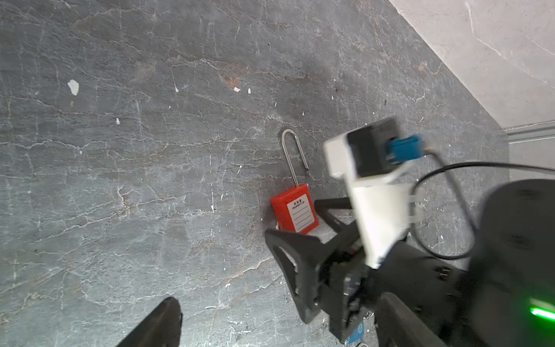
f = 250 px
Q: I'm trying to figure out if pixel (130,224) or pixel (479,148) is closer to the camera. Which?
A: pixel (130,224)
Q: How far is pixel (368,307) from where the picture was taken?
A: 20.2 centimetres
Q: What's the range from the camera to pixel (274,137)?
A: 27.8 centimetres
